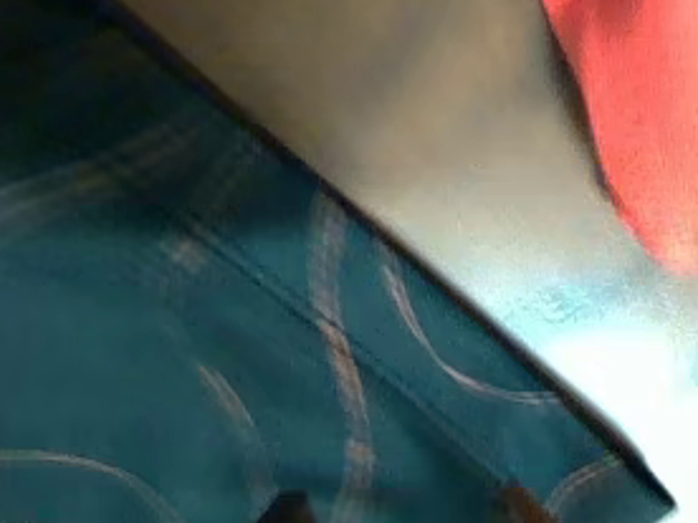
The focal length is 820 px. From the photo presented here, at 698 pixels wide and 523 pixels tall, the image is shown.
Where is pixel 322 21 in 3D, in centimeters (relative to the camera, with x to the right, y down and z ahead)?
(-0.4, -3.9, 13.2)

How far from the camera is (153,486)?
0.501 ft

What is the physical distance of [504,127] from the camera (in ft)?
0.452

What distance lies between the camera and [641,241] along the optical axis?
0.467 feet

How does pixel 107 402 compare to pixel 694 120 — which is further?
pixel 107 402

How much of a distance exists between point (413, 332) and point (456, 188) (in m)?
0.027

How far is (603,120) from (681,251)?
0.088 ft

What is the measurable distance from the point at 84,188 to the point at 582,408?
9.7cm

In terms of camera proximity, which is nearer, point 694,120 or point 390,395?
point 694,120

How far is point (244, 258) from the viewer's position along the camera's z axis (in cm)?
14.2

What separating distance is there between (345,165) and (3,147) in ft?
0.182

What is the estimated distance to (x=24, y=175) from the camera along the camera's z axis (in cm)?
13.7

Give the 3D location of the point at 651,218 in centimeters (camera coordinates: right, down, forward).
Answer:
(4.9, -0.7, 13.1)

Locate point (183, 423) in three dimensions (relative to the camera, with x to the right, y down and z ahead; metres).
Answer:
(-0.029, 0.029, 0.150)

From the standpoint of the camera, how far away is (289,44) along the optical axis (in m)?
0.133

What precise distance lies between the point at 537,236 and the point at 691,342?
0.037m

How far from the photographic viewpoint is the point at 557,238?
143 mm

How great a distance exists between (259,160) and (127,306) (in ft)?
0.112

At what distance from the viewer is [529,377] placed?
0.150 meters

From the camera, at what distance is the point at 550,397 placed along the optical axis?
151mm
